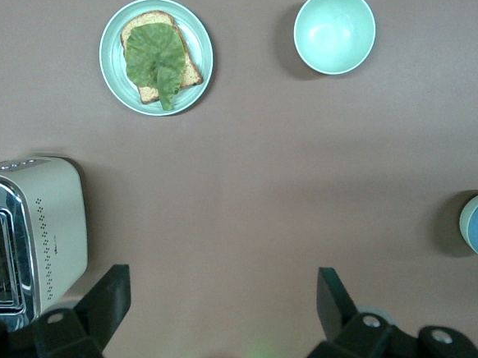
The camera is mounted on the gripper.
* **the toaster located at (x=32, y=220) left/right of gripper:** left
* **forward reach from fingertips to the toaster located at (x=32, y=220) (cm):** 29.0
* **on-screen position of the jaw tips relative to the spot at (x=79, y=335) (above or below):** above
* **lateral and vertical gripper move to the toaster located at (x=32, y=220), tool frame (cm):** 29.7 to the left, then 4.5 down
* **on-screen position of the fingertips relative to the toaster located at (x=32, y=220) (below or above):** below
